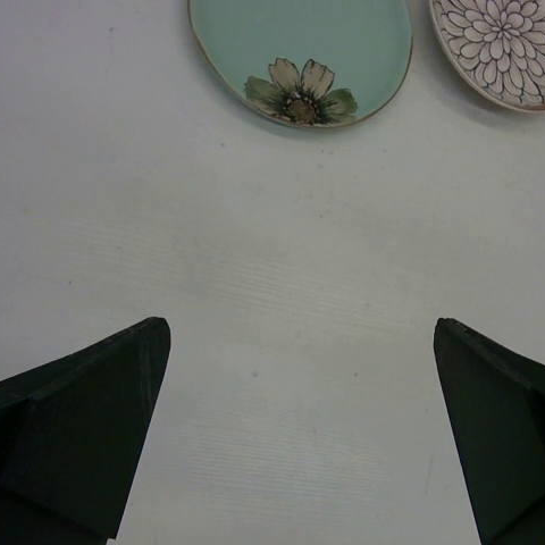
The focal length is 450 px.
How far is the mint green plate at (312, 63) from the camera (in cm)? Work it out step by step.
Real size ≈ 17.5 cm
Edge pixels: (211, 64), (409, 64)
Apparent size = 409 − 211 = 198 px
Depth = focal length × real size / apparent size = 450 × 17.5 / 198 = 39.8 cm
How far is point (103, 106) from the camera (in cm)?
33.6
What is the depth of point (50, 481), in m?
0.09
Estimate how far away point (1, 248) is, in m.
0.31
